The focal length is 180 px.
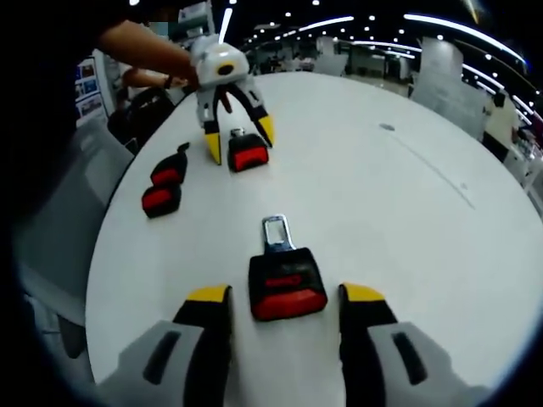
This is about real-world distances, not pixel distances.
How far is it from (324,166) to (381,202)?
8.8cm

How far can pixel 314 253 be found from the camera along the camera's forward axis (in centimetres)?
14.6

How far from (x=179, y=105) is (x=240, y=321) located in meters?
1.114

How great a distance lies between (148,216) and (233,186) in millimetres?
119

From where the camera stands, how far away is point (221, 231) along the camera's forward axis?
16.9cm

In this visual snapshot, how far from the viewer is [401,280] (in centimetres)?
11.6

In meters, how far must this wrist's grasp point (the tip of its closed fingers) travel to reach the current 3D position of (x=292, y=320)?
0.025

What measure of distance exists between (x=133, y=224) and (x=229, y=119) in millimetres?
343

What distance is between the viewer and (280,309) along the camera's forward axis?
0.096 m

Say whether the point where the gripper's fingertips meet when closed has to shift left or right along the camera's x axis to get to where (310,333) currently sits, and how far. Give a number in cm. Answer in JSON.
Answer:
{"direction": "right", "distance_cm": 1.8}

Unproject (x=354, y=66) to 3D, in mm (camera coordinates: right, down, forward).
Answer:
(2397, -4499, 4000)

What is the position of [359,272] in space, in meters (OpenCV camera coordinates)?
(0.065, 0.053, 0.128)

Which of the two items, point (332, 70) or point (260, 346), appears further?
point (332, 70)

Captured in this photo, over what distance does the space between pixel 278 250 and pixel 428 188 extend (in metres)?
0.223

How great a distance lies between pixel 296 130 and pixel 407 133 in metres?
0.263

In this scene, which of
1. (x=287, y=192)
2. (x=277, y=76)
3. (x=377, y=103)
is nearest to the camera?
(x=287, y=192)

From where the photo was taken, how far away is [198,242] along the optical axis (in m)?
0.162

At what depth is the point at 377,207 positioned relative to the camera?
0.565 feet

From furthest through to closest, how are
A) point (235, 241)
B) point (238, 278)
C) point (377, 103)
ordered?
point (377, 103), point (235, 241), point (238, 278)

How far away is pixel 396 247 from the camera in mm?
138

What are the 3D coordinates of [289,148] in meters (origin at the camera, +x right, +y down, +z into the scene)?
(0.017, -0.091, 0.266)

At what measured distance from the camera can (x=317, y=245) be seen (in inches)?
5.91

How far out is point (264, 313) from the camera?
0.315 feet

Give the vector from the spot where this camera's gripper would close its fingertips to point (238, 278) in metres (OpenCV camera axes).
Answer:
(-0.037, -0.004, 0.010)

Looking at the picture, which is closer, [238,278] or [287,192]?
[238,278]

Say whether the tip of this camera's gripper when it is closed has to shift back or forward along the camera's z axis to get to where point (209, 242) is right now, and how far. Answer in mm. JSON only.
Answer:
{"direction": "forward", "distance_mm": 37}

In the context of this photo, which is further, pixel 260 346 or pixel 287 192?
pixel 287 192
